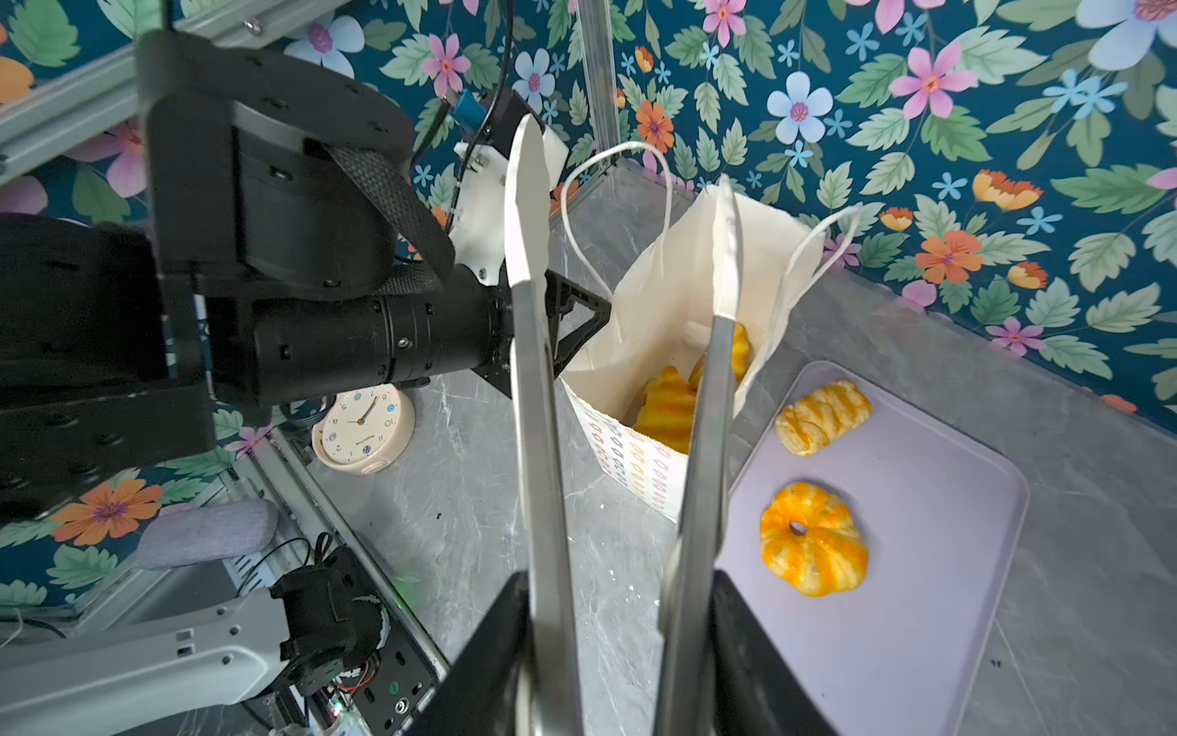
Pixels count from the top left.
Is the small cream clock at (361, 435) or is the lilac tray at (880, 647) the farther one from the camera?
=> The small cream clock
